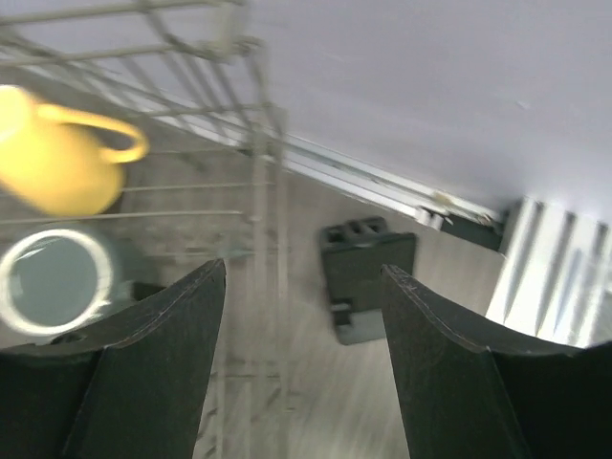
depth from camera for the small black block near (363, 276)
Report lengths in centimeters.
28.0 cm.

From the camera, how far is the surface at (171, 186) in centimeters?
40.0 cm.

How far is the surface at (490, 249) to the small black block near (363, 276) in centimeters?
16.7 cm.

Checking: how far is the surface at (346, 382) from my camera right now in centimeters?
34.7 cm.

